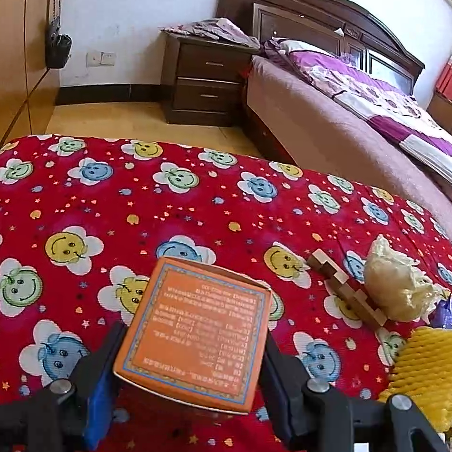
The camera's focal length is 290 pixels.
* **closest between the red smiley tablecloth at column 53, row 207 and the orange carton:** orange carton
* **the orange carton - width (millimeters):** 43
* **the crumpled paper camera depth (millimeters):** 157
